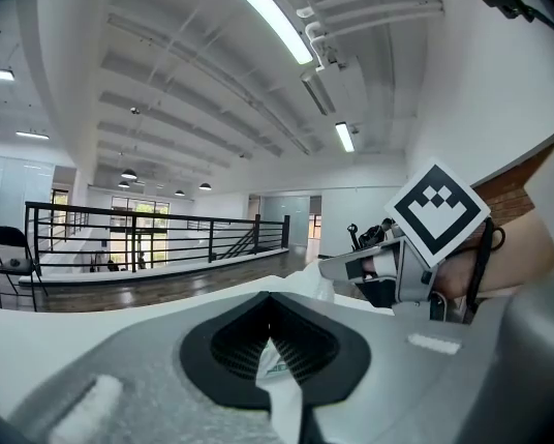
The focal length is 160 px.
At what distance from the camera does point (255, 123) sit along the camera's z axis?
3.62m

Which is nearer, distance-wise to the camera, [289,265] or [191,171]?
[289,265]

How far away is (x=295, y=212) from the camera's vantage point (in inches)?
213.00

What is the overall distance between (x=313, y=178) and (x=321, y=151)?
0.92 meters

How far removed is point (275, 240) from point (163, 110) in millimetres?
4835

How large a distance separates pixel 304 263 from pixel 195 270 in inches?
97.07

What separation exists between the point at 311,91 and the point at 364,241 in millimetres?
2509

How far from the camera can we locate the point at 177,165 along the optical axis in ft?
16.36

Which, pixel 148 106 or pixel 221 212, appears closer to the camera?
pixel 148 106

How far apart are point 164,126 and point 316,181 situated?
485.1 centimetres

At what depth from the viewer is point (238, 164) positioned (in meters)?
6.17

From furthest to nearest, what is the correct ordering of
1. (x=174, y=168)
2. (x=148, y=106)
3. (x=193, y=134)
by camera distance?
(x=174, y=168) > (x=193, y=134) > (x=148, y=106)

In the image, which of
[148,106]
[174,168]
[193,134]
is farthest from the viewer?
[174,168]

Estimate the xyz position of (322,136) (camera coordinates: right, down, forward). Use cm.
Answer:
(126.2, -229.2, 379.3)

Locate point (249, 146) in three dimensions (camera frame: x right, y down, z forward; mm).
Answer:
(-934, -2642, 5028)

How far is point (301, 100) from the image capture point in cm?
258.9

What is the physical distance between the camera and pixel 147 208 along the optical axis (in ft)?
15.55

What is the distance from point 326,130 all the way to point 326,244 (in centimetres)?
308.9

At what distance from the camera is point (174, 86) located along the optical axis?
6.639 feet

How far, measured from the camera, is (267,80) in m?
2.10

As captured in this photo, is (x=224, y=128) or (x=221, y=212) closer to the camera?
(x=224, y=128)

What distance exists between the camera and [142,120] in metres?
2.88

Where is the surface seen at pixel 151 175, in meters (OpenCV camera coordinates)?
(-4.893, -1.805, 4.855)
